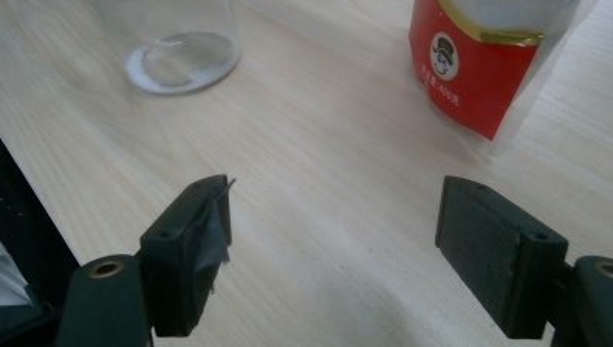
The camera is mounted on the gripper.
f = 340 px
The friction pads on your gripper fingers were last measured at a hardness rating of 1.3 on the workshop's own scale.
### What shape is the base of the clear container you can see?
Round, like a circle

### Depth-wise, which is further back, the point at 366,152 or the bag located at 479,73?
point at 366,152

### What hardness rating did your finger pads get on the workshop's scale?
My finger pads were rated 1.3 on the workshop's scale.

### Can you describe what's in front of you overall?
I'm looking down at a pale wood-grain surface, with my two dark gripper fingers open at the bottom of the view and nothing held between them. Farther off, a clear container stands at the upper left and a red package with a small cartoon face and white printed text is at the upper right.

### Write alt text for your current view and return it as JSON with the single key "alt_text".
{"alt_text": "Two dark gripper fingers held open over a light wood-grain surface, with a clear container and a red package beyond them."}

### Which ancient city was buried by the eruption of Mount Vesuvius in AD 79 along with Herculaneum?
Pompeii was buried along with Herculaneum when Mount Vesuvius erupted in AD 79.

